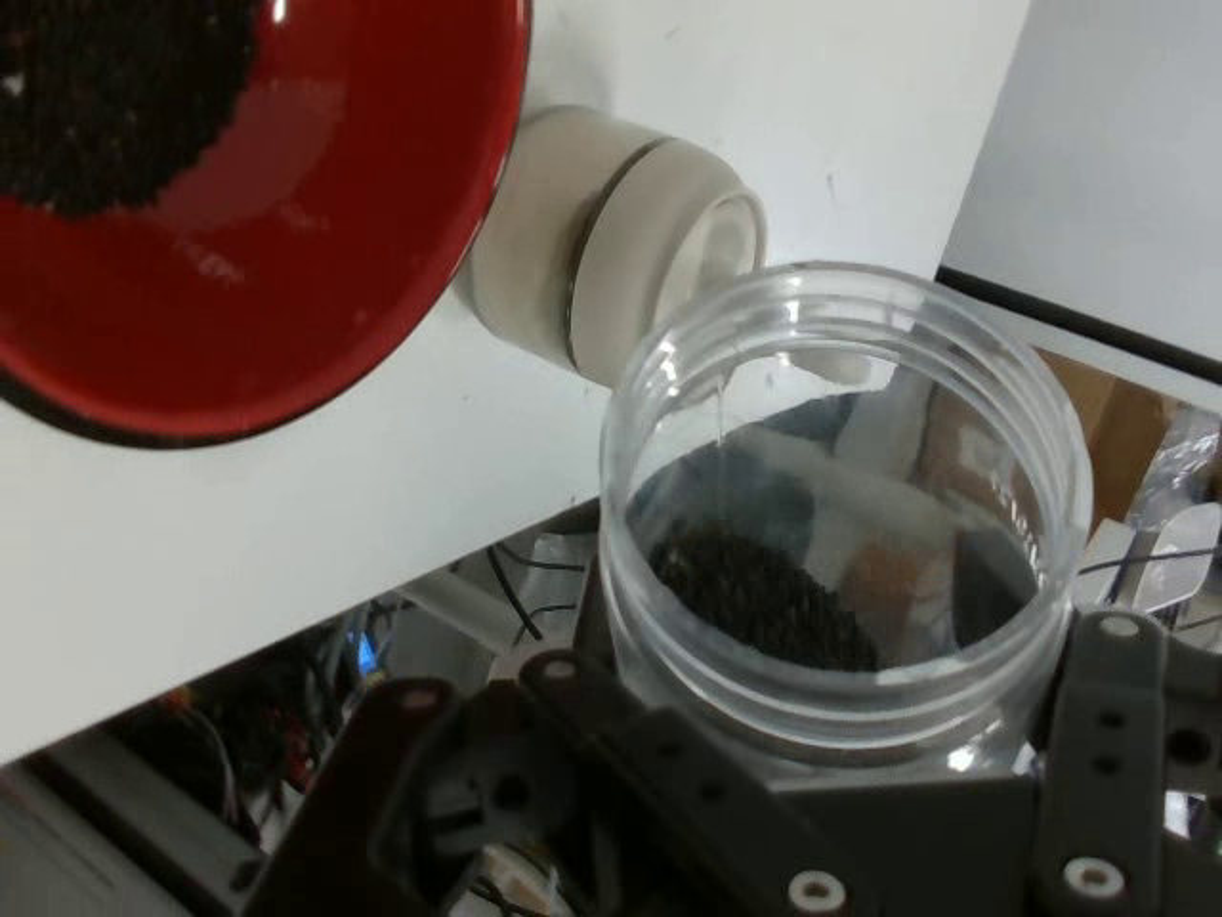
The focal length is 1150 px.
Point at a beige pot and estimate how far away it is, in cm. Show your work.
Pixel: (613, 241)
Edges: (567, 370), (665, 136)
Size in pixels = √((665 − 567)² + (370 − 136)²) = 254 px
Physical size ≈ 7.8 cm
Distance from the camera = focal length × physical size ÷ size in pixels = 1150 × 7.8 ÷ 254 = 35.3 cm
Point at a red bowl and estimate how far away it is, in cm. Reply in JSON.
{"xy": [287, 249], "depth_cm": 27.8}
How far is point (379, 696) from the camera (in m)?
0.14
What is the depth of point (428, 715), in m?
0.13
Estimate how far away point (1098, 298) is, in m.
1.17
